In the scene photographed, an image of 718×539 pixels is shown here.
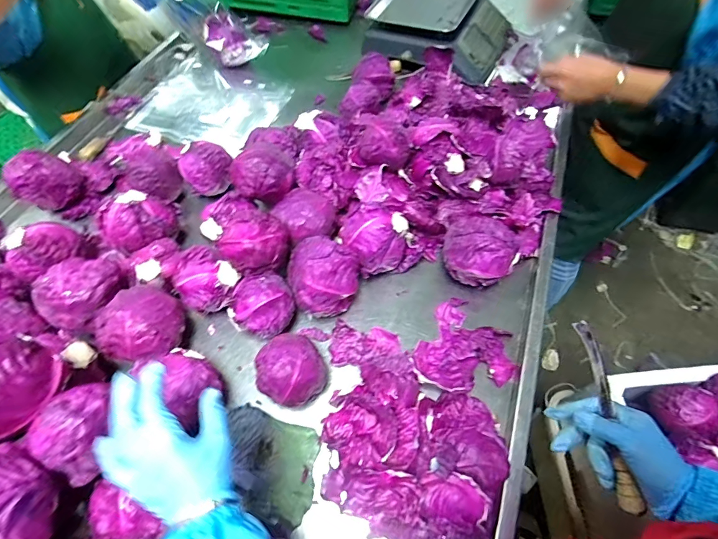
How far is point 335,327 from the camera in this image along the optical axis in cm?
63.4

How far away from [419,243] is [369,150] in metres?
0.194

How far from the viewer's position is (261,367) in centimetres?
52.3

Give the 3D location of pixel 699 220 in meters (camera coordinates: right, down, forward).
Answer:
(1.378, -0.200, 1.516)

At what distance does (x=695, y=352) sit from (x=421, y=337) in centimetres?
132.1

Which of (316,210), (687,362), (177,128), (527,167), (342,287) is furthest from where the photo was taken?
(687,362)

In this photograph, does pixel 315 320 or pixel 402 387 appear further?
pixel 315 320

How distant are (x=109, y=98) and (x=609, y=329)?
1.740 m

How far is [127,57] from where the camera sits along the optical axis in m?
1.047

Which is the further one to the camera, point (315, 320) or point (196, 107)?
point (196, 107)

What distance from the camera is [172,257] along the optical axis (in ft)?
2.033

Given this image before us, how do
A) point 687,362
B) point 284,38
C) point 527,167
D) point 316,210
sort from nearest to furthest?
1. point 316,210
2. point 527,167
3. point 284,38
4. point 687,362

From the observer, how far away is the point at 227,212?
2.080 ft

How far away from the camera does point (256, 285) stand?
22.66 inches

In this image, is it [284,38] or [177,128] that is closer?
[177,128]

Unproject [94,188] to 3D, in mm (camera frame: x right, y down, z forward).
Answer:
(-562, -172, 795)

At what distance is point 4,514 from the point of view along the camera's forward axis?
0.339 m

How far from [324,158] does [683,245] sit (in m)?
1.675

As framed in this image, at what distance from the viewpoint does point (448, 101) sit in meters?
0.736

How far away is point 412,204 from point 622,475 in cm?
47.2

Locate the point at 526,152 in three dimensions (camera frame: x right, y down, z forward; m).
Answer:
(0.326, -0.227, 0.728)

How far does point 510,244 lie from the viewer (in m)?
0.591

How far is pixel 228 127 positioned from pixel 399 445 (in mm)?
816
